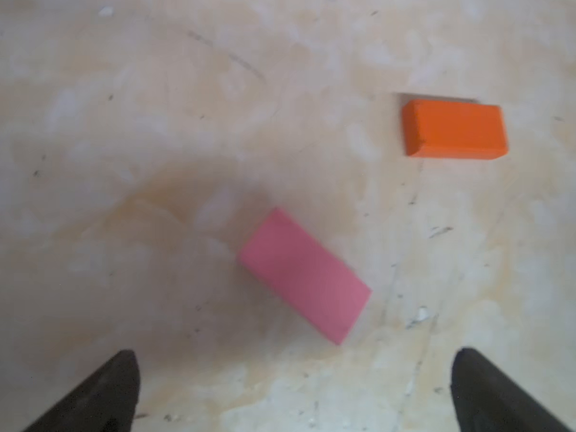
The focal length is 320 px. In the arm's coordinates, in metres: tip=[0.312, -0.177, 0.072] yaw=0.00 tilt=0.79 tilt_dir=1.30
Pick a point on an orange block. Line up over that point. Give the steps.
Orange block: pixel (457, 130)
Going straight down, the gripper lands at: (261, 338)
Offset right in the picture ≈ 0.107 m
Offset up in the picture ≈ 0.101 m
Picture right, in the arm's axes = (cos(yaw), sin(yaw)) = (cos(0.00), sin(0.00)) = (1.000, 0.000)
Picture up, in the arm's axes = (-sin(yaw), cos(yaw)) = (0.000, 1.000)
Move = offset right × picture right + offset up × picture up = 0.107 × (1.000, 0.000) + 0.101 × (0.000, 1.000) = (0.107, 0.101) m
Goal = tip + move = (0.312, -0.177) + (0.107, 0.101) = (0.419, -0.076) m
Distance to move = √(0.107² + 0.101²) = 0.147 m
Lined up before the move (within 0.02 m)? 0.147 ≥ 0.02, so no
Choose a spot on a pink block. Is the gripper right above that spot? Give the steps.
Pink block: pixel (284, 257)
Going straight down, the gripper lands at: (261, 338)
Offset right in the picture ≈ 0.008 m
Offset up in the picture ≈ 0.033 m
Picture right, in the arm's axes = (cos(yaw), sin(yaw)) = (cos(0.00), sin(0.00)) = (1.000, 0.000)
Picture up, in the arm's axes = (-sin(yaw), cos(yaw)) = (0.000, 1.000)
Move = offset right × picture right + offset up × picture up = 0.008 × (1.000, 0.000) + 0.033 × (0.000, 1.000) = (0.008, 0.033) m
Goal = tip + move = (0.312, -0.177) + (0.008, 0.033) = (0.320, -0.144) m
Distance to move = √(0.008² + 0.033²) = 0.034 m
Lined up (within 0.02 m)? 0.034 ≥ 0.02, so no
